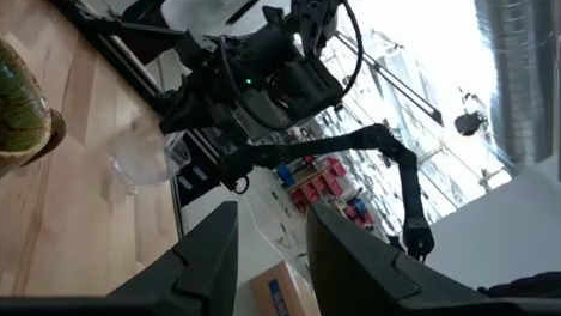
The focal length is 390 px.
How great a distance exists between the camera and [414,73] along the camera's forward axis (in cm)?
477.5

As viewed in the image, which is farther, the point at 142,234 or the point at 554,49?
the point at 554,49

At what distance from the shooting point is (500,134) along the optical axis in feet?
12.51

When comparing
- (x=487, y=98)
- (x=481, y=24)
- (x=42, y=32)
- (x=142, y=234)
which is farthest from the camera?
(x=487, y=98)

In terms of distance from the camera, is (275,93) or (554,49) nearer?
(275,93)

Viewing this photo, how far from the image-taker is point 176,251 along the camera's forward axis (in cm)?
7.3

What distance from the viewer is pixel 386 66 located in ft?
16.61

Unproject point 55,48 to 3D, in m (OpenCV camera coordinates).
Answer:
(-0.336, -0.163, 0.543)

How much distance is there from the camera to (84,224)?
1.220ft

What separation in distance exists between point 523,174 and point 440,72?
4.678 feet

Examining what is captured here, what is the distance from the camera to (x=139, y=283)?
0.06 meters

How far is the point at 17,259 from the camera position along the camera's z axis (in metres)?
0.27

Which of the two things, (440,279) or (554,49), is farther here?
(554,49)

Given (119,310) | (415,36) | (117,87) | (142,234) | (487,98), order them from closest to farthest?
(119,310), (142,234), (117,87), (487,98), (415,36)

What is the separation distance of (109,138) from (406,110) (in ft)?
16.05

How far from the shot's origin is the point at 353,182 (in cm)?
485.5

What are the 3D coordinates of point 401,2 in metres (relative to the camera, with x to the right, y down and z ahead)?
(1.311, -1.703, 4.365)

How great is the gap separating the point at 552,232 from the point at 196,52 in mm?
3554

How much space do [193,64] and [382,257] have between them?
43.9 centimetres

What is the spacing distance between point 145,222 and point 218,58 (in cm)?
23.0

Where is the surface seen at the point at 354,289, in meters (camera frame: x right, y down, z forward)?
(0.014, 0.025, 0.075)

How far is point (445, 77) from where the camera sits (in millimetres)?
4415

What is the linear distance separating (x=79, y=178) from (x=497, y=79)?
3625 mm
